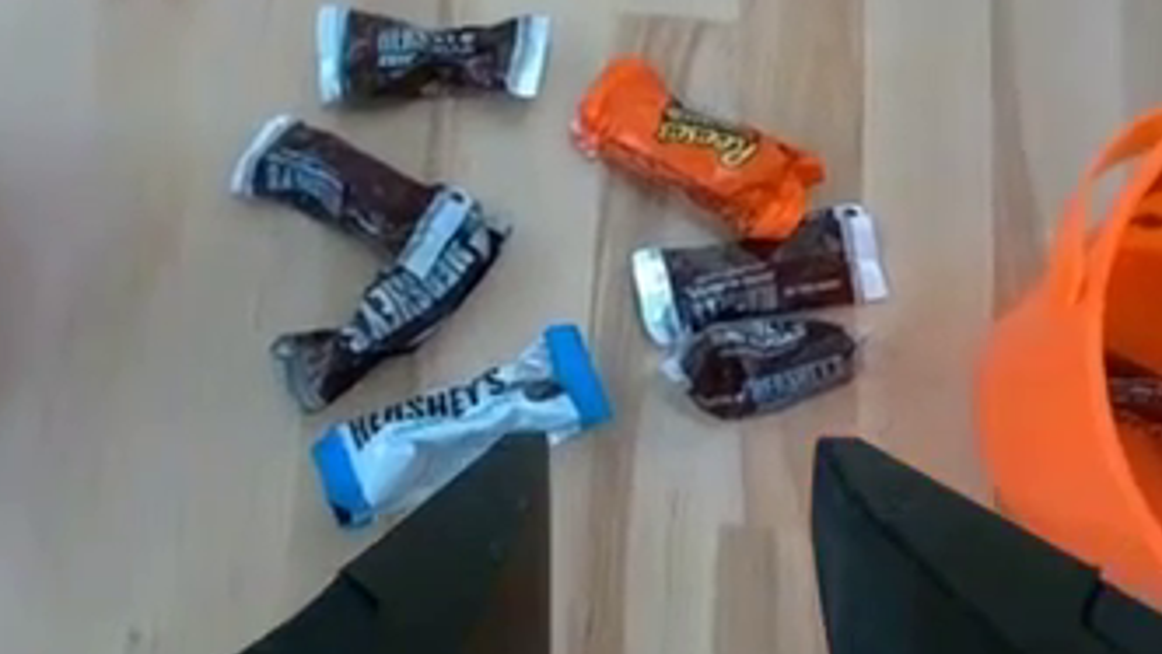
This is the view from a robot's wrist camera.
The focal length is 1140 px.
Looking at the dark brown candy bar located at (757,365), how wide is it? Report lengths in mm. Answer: 28 millimeters
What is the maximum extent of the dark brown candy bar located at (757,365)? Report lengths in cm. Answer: 5.6 centimeters
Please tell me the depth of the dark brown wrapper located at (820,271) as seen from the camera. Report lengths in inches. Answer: 14.3 inches
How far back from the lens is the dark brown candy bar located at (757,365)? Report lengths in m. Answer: 0.346 meters
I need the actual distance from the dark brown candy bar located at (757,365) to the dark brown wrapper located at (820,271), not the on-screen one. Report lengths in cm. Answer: 4.1 centimeters
